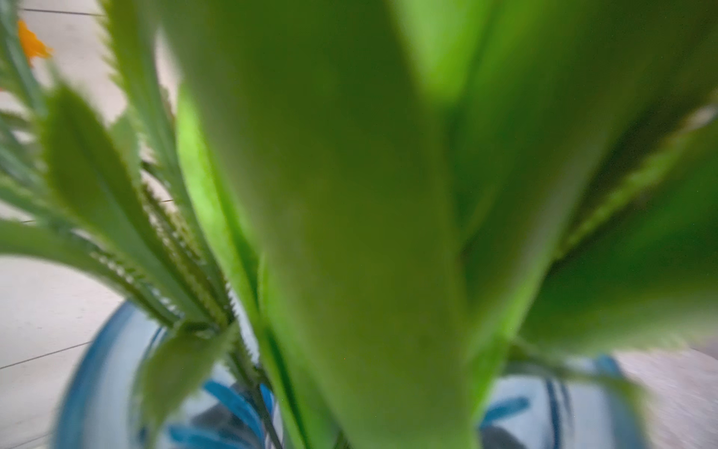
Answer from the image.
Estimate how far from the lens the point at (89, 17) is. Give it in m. Approximately 0.178 m.
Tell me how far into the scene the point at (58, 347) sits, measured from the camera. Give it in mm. Approximately 243 mm.
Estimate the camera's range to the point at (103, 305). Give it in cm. Approximately 24.6 cm.
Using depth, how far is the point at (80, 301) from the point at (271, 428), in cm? Approximately 28.5 cm.
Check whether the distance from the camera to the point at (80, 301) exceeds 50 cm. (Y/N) N.
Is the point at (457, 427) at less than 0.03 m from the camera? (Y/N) N.
